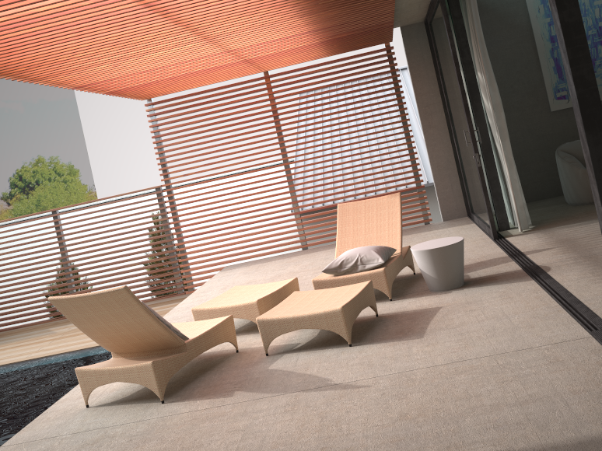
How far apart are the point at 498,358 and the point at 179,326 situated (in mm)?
2645

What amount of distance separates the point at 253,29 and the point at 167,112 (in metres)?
4.07

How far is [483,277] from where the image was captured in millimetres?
6138

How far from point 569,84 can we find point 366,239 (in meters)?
3.35

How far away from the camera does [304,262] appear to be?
9370 mm

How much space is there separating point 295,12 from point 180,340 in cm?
338

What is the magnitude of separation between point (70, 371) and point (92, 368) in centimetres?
294

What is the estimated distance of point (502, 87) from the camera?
987cm

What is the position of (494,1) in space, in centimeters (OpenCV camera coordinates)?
(284, -327, 973)

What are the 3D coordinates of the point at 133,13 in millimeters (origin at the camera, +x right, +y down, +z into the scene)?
(-1323, -1665, 5296)

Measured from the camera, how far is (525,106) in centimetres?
987

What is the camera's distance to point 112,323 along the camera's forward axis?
4861mm

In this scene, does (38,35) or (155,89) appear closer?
(38,35)

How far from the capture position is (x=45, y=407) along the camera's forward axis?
6477 millimetres

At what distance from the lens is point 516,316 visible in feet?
15.8

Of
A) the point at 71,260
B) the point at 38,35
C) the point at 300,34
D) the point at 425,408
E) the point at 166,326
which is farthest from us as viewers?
the point at 71,260

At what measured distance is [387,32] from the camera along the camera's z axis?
8.95 metres

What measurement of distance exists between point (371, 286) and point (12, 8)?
3345mm

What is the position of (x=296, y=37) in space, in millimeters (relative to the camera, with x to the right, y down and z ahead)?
(-53, -2203, 7901)

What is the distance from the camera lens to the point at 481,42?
761cm

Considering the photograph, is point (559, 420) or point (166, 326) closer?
point (559, 420)

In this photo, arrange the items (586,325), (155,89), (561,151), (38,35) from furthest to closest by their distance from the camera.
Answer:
1. (155,89)
2. (561,151)
3. (38,35)
4. (586,325)

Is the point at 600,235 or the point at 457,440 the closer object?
the point at 457,440
